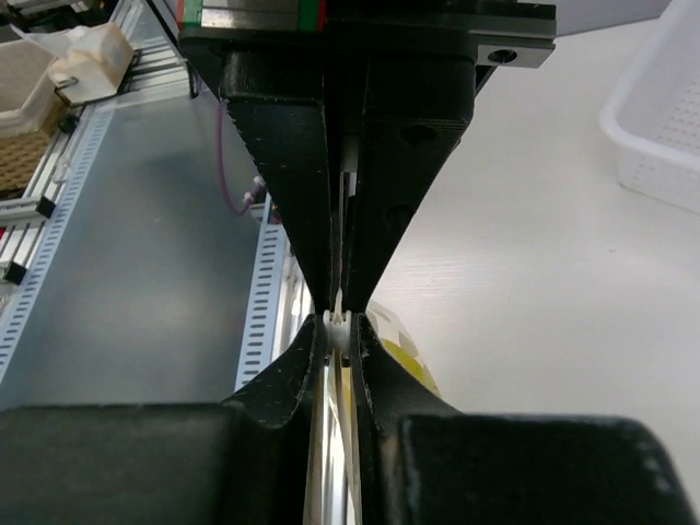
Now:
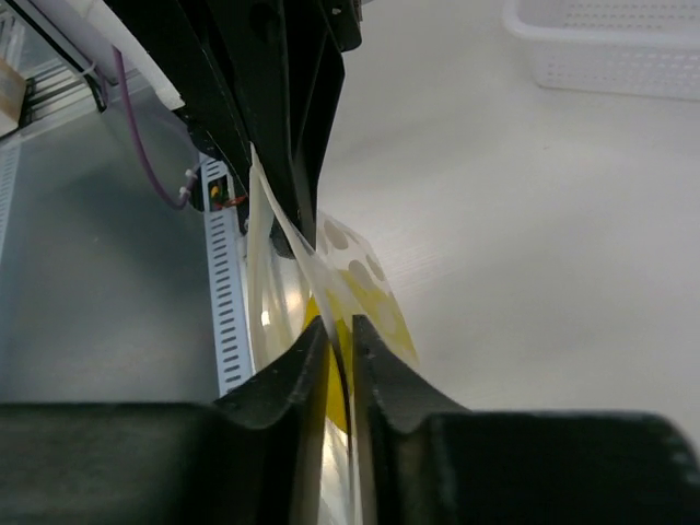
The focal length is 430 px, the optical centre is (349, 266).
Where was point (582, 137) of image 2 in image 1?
[652, 250]
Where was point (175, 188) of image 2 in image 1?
[240, 193]
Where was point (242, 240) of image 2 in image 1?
[290, 260]
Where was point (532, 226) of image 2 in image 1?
[575, 328]
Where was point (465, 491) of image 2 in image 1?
on the gripper
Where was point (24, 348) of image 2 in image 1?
[72, 304]
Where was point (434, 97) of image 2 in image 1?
[511, 168]
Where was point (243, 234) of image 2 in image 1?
[292, 254]
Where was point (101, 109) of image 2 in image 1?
[192, 96]
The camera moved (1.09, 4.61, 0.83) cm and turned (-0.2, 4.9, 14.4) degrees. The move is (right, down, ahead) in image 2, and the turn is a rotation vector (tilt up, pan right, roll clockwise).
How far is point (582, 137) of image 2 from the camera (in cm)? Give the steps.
In image 1: (652, 250)
Lens distortion: small
Corrected for the turn = (652, 250) rotated by (0.2, -4.9, -14.4) degrees = (588, 183)
Disparity in y = 183 − 137 = 46 px
Pixels from centre = 183 − 266 = -83 px
Depth = (focal length × move down − pixels from centre × move ahead) ÷ disparity = (430 × 4.61 − (-83) × 0.83) ÷ 46 = (1982.3 − (-68.89)) ÷ 46 = 2051.19 ÷ 46 = 44.6 cm
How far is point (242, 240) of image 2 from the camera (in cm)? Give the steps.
In image 1: (290, 260)
Lens distortion: small
Corrected for the turn = (290, 260) rotated by (0.2, -4.9, -14.4) degrees = (253, 278)
Disparity in y = 278 − 240 = 38 px
Pixels from centre = 278 − 266 = 12 px
Depth = (focal length × move down − pixels from centre × move ahead) ÷ disparity = (430 × 4.61 − 12 × 0.83) ÷ 38 = (1982.3 − 9.96) ÷ 38 = 1972.34 ÷ 38 = 51.9 cm
